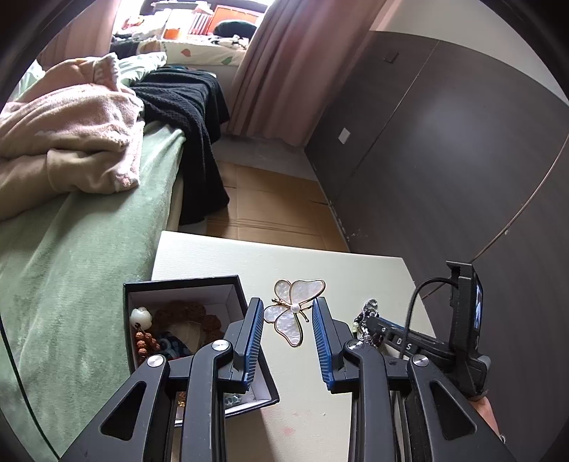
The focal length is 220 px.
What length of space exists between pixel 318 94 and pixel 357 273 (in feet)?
4.501

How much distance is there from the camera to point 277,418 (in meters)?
0.166

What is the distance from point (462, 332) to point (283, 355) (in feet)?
0.595

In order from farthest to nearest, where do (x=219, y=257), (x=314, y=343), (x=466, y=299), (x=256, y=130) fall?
1. (x=256, y=130)
2. (x=219, y=257)
3. (x=314, y=343)
4. (x=466, y=299)

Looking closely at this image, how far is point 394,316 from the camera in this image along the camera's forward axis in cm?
30.8

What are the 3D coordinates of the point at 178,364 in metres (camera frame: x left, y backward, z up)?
(0.042, -0.069, -0.046)

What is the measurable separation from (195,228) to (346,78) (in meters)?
1.362

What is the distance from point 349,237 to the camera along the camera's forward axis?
1096 millimetres

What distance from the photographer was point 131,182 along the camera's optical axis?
26.1 centimetres

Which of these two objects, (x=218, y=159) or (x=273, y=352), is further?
(x=218, y=159)

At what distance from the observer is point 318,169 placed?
4.694 ft

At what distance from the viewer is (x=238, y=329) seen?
92mm

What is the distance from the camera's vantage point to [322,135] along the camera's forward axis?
1400 mm

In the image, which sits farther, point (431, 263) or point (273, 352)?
point (431, 263)

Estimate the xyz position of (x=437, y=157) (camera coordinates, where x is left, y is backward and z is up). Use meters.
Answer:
(-0.566, -0.625, 0.334)

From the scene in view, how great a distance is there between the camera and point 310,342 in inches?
9.29

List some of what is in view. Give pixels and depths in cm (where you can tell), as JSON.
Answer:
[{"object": "black throw", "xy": [192, 113], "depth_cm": 46.9}, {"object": "white table", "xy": [355, 277], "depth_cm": 33.0}, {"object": "green blanket", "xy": [88, 248]}, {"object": "pearl-white butterfly brooch", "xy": [293, 312], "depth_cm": 13.8}, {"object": "black jewelry box", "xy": [185, 284], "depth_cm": 16.9}]
